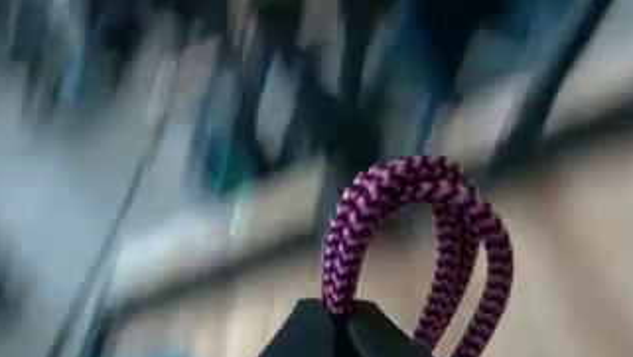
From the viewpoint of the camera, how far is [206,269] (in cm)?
75.9

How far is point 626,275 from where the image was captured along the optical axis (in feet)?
1.633

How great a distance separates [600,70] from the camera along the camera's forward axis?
2.370 ft

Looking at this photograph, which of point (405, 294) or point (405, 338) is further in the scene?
point (405, 294)

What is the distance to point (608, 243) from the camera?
532 mm

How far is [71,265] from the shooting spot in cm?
318.1

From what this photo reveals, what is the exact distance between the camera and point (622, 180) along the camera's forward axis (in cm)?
58.8

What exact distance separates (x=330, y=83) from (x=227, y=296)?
0.263m

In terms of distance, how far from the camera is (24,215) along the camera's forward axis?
12.731ft

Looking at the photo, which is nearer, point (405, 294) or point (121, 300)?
point (405, 294)

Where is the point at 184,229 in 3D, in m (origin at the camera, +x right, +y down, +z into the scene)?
(-0.184, 0.071, 0.874)

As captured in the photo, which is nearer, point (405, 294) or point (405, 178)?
point (405, 178)

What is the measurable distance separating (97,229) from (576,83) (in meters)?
3.038

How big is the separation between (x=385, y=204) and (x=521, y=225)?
530mm

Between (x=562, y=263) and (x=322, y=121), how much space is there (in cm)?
26.2

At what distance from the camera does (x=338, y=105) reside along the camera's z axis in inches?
25.40

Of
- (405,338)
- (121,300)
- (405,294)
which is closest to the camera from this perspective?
(405,338)

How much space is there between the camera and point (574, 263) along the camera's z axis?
531 mm

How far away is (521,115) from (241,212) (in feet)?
1.209

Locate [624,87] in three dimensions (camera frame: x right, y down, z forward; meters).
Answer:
(0.310, -0.090, 0.672)

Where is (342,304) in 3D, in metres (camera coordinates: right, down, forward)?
(0.004, 0.020, 0.098)

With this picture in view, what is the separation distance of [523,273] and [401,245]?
14.1 cm

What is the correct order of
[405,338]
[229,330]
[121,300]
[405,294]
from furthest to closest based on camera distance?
[121,300]
[229,330]
[405,294]
[405,338]
